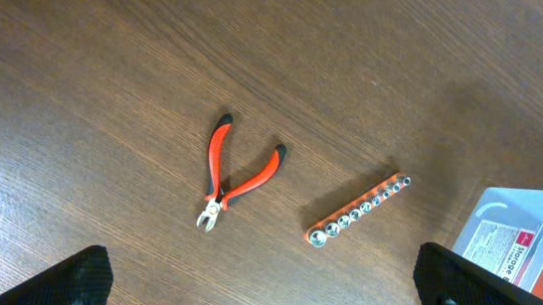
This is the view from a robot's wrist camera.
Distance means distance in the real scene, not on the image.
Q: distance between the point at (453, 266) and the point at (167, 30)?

They're about 299 millimeters apart.

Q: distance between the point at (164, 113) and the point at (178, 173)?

They're about 57 millimeters apart.

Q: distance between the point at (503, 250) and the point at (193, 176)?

They're about 292 millimeters apart.

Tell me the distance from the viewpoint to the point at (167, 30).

Approximately 300 millimeters.

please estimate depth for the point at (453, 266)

Its depth is about 79 millimeters.

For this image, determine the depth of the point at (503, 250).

About 293 millimeters from the camera.

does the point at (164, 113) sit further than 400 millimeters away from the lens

No

